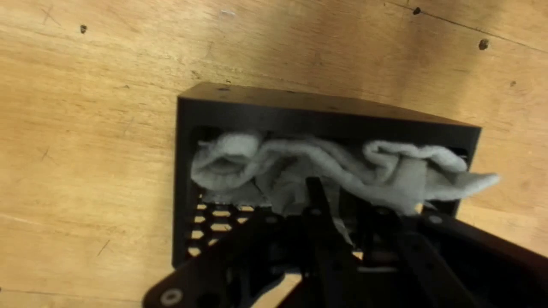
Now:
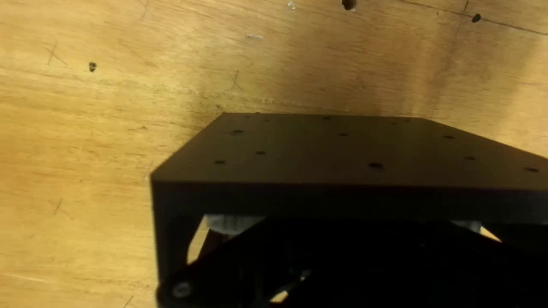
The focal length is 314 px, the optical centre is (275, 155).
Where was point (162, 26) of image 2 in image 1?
out of view
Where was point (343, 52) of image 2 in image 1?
[303, 32]
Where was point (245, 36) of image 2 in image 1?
[219, 11]
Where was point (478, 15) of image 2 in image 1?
[418, 9]
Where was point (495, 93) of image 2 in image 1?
[432, 77]
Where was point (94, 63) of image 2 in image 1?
[85, 25]
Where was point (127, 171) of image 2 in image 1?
[110, 125]
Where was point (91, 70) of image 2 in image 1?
[82, 32]
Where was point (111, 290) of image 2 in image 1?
[90, 234]
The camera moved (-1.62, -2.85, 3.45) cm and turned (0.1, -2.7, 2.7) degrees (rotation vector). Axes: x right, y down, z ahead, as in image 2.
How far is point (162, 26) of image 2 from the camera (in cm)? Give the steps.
Match in image 1: out of view, so can't triangulate
Depth by eye ≈ 19.5 cm
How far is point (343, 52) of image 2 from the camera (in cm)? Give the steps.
Match in image 1: (303, 32)
Lens distortion: small
With the camera's turn undone = (303, 32) rotated by (-0.1, 2.7, -2.7) degrees = (312, 30)
Disparity in x = 312 − 343 = -31 px
Pixels from centre = 312 − 275 = 37 px
Depth = (focal length × move right − pixels from centre × move ahead) ÷ disparity = (314 × (-1.62) − 37 × 3.45) ÷ (-31) = (-508.68 − 127.65) ÷ (-31) = -636.33 ÷ (-31) = 20.5 cm
